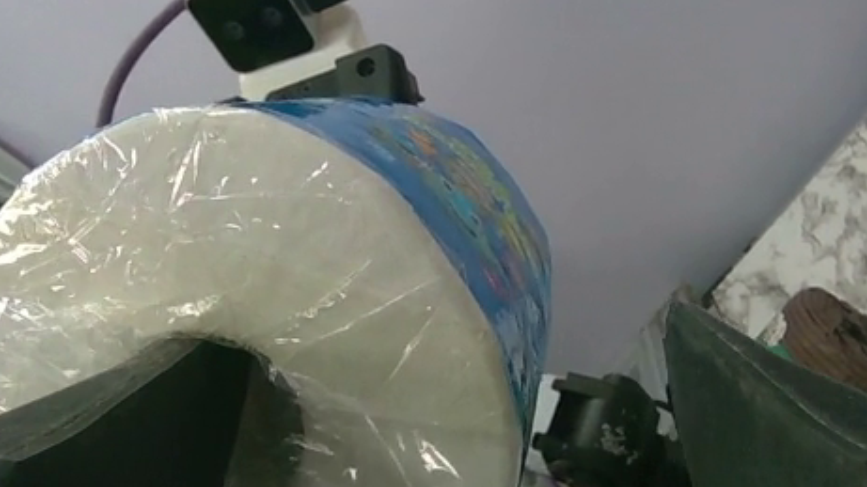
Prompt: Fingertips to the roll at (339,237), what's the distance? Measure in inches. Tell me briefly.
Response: I'd put it at 1.5 inches.

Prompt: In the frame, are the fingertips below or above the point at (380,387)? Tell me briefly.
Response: The fingertips appear above the point at (380,387) in the frame.

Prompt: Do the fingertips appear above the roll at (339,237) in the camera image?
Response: No.

